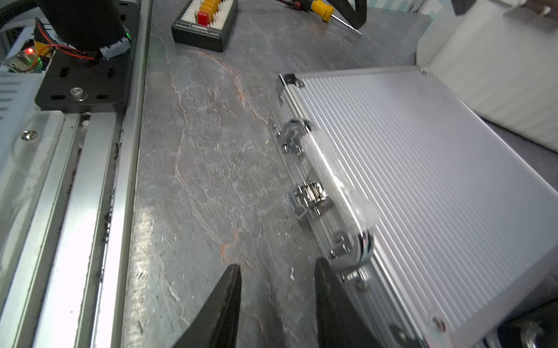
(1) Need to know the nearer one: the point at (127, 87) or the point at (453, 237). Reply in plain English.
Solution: The point at (453, 237), by the look of it.
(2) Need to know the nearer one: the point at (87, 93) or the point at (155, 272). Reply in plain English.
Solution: The point at (155, 272), by the look of it.
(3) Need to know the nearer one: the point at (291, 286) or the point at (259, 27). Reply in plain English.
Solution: The point at (291, 286), by the look of it.
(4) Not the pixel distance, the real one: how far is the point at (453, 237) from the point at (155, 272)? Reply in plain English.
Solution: Estimated: 20.5 cm.
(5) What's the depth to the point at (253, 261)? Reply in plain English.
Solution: Somewhere near 15.5 cm.
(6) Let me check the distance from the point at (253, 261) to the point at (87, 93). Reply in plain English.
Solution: About 22.0 cm apart.
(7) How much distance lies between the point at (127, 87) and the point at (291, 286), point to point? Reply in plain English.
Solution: 24.8 cm or so.
